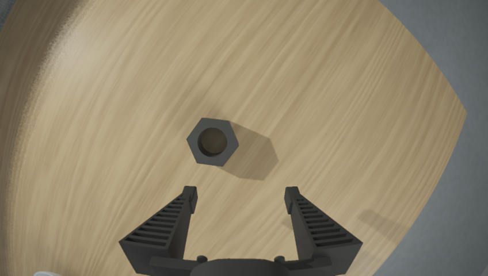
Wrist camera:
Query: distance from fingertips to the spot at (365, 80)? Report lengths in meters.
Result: about 0.168 m
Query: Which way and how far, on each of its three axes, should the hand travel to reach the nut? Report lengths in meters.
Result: 0.033 m to the left, then 0.016 m up, then 0.036 m forward
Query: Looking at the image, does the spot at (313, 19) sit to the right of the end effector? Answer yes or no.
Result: yes
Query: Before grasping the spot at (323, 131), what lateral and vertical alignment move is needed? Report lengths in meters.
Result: 0.079 m to the right, then 0.024 m up
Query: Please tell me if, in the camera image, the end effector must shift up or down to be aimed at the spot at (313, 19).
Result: up
